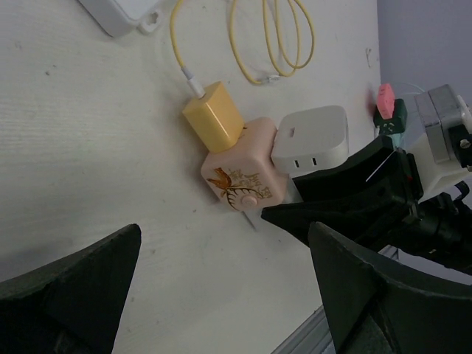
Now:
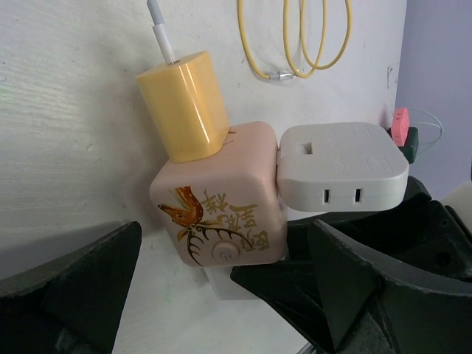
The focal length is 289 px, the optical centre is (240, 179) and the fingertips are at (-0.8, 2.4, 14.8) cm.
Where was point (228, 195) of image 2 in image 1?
[241, 170]
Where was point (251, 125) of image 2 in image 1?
[256, 121]
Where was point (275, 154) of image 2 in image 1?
[272, 138]
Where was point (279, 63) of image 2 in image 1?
[268, 69]
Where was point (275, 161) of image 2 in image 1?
[272, 143]
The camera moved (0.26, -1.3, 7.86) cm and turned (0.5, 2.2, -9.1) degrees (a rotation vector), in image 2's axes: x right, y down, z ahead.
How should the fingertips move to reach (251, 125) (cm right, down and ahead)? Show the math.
Same point in image 1: (256, 121)
Lens distortion: small
Corrected for the turn = (256, 121) rotated by (-0.5, -2.2, 9.1) degrees = (254, 126)
Disparity in x = 254 - 251 = 3 px, too small to triangulate
Estimated depth: about 15.3 cm
Right of the camera = (x - centre x) * depth / focal length = (251 - 240) * 15.3 / 289 = 0.6 cm
Down from the camera = (y - centre y) * depth / focal length = (125 - 179) * 15.3 / 289 = -2.9 cm
Offset = (right, down, depth) - fingertips = (0.6, -2.9, 15.3) - (-0.8, 2.4, 14.8) = (1.4, -5.3, 0.5) cm
Between the fingers? no
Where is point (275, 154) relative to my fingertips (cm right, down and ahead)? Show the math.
Same point in image 1: (272, 138)
Lens distortion: small
Corrected for the turn = (272, 138) rotated by (-0.5, -2.2, 9.1) degrees = (267, 145)
Disparity in y = 145 - 154 = -9 px, too small to triangulate
Estimated depth: about 14.1 cm
Right of the camera = (x - centre x) * depth / focal length = (275 - 240) * 14.1 / 289 = 1.7 cm
Down from the camera = (y - centre y) * depth / focal length = (154 - 179) * 14.1 / 289 = -1.2 cm
Offset = (right, down, depth) - fingertips = (1.7, -1.2, 14.1) - (-0.8, 2.4, 14.8) = (2.5, -3.6, -0.7) cm
Between the fingers? no
